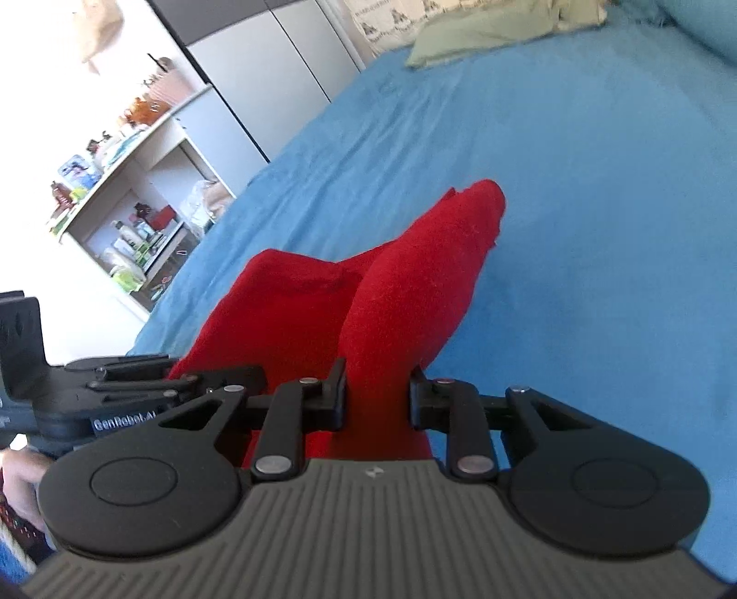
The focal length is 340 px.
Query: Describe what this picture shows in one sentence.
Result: A black gripper holds a bunched-up red cloth over a bed with a blue cover, with another gripper reaching in from the left and a cluttered white shelf unit in the background.
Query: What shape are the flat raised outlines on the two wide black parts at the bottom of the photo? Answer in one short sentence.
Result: They are round.
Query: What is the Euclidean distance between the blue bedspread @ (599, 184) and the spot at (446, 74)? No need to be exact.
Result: 63 centimeters
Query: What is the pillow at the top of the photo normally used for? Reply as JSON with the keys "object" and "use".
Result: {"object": "pillow", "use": "resting the head on while sleeping or lying down"}
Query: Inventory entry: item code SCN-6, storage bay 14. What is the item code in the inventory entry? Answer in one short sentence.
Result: The item code is SCN-6.
